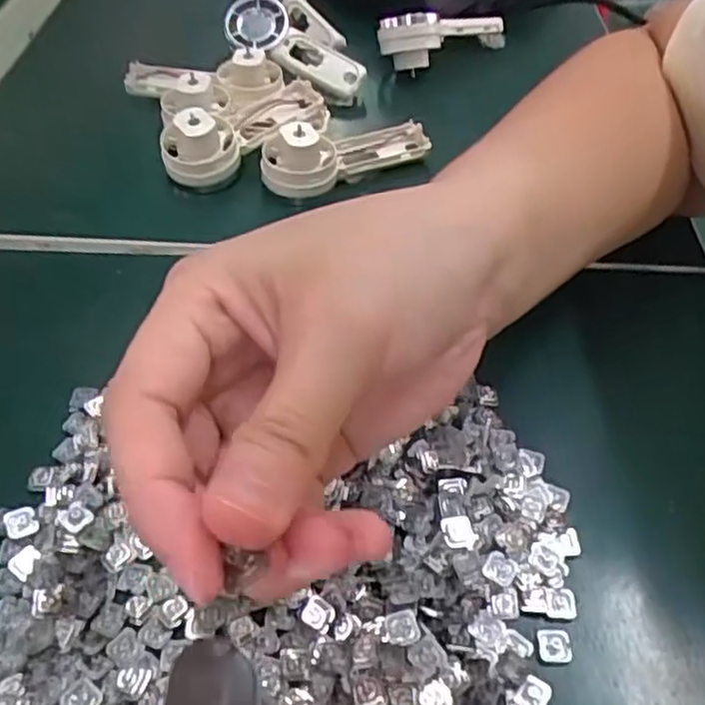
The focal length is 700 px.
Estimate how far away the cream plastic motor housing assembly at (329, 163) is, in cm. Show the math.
Endpoints: (261, 152), (430, 150)
True size ≈ 9.0 cm
Size in the image = √((430 - 261)² + (152 - 150)²) = 169 px
Distance = focal length × true size / size in the image = 700 × 9.0 / 169 = 37.3 cm
